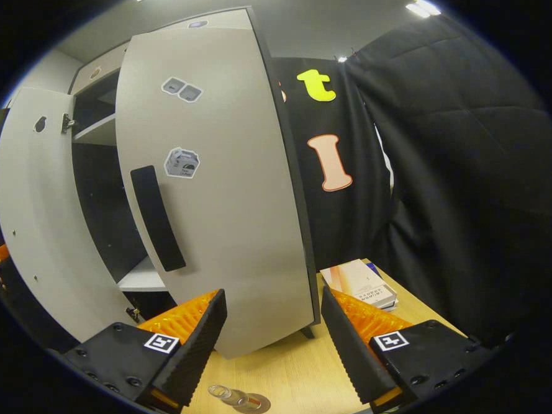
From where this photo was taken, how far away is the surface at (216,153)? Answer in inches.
11 inches

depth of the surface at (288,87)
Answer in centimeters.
85 centimeters

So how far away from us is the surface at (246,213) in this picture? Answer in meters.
0.30 meters

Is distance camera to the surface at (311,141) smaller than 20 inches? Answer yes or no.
No

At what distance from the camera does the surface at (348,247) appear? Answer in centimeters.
95 centimeters

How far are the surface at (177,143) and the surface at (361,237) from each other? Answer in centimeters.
97 centimeters

